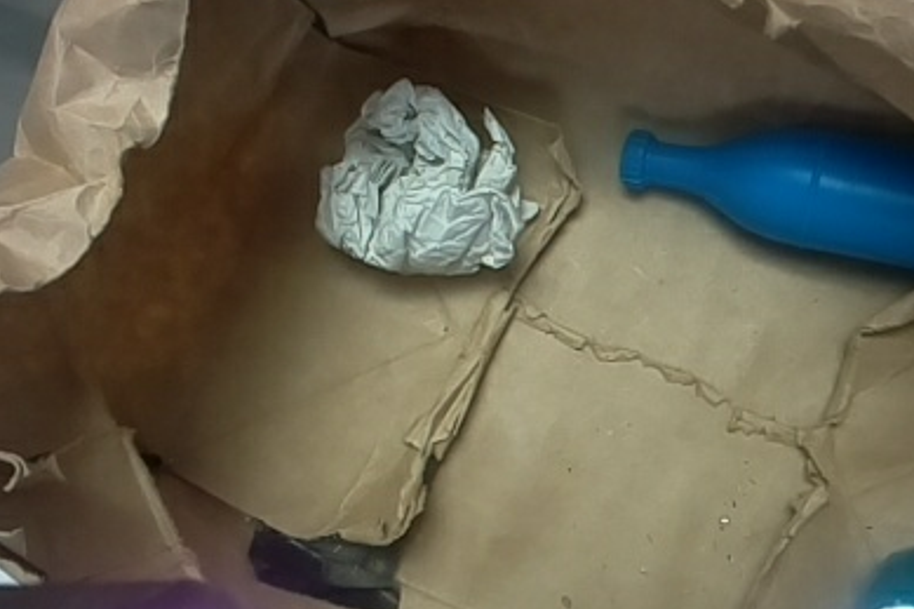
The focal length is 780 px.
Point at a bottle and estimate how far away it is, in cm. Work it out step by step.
Location: (837, 203)
Edge pixels: (818, 252), (843, 130)
Apparent size = √((843 - 818)² + (252 - 130)²) = 125 px
Actual size ≈ 3.4 cm
Distance from the camera = focal length · actual size / apparent size = 780 · 3.4 / 125 = 21.2 cm
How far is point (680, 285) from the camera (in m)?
0.242
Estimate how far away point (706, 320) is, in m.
0.240
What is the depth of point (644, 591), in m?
0.235
